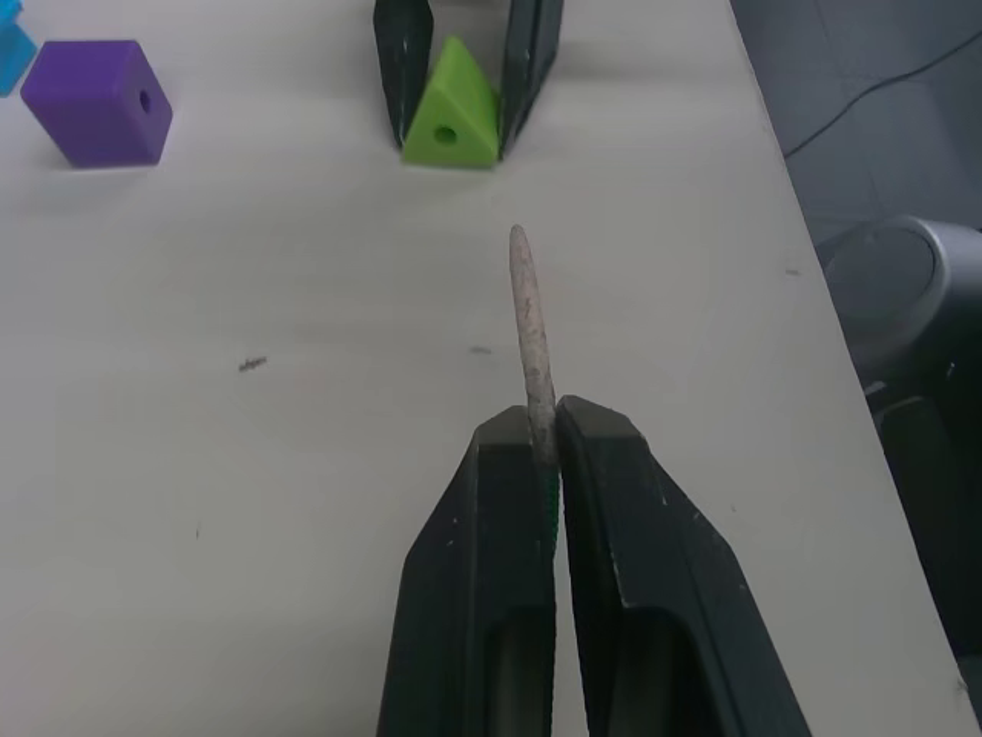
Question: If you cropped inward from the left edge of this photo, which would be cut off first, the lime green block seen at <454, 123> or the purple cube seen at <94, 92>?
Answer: the purple cube

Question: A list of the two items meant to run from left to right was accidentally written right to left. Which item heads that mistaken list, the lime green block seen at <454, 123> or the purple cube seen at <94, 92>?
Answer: the lime green block

